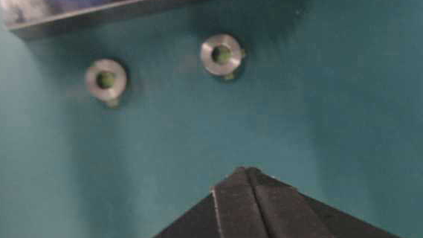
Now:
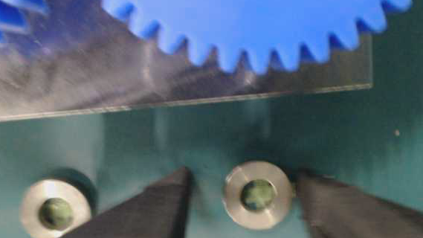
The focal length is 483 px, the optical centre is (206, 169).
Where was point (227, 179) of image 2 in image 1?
[203, 46]
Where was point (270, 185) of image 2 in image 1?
[228, 49]
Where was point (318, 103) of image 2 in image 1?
[249, 0]
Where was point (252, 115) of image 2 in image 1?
[213, 11]
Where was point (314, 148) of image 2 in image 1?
[251, 27]
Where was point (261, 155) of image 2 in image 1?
[221, 34]
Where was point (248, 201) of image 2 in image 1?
[217, 61]
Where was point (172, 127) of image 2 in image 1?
[169, 23]
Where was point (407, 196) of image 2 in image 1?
[311, 50]
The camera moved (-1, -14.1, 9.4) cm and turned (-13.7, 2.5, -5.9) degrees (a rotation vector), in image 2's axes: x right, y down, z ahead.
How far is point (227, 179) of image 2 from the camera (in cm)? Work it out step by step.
Same point in image 1: (203, 46)
Lens distortion: small
Without the rotation = (203, 46) rotated by (13.7, -2.5, 5.9) degrees = (201, -88)
Disparity in y = -88 − 179 = -267 px
Pixels from centre = -88 − 169 = -257 px
Depth = (focal length × move down − pixels from centre × move ahead) ÷ disparity = (483 × (-14.1) − (-257) × 9.4) ÷ (-267) = (-6810.3 − (-2415.8)) ÷ (-267) = -4394.5 ÷ (-267) = 16.5 cm
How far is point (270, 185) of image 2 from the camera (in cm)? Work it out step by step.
Same point in image 1: (228, 49)
Lens distortion: small
Without the rotation = (228, 49) rotated by (13.7, -2.5, 5.9) degrees = (228, -81)
Disparity in y = -81 − 185 = -266 px
Pixels from centre = -81 − 169 = -250 px
Depth = (focal length × move down − pixels from centre × move ahead) ÷ disparity = (483 × (-14.1) − (-250) × 9.4) ÷ (-266) = (-6810.3 − (-2350)) ÷ (-266) = -4460.3 ÷ (-266) = 16.8 cm
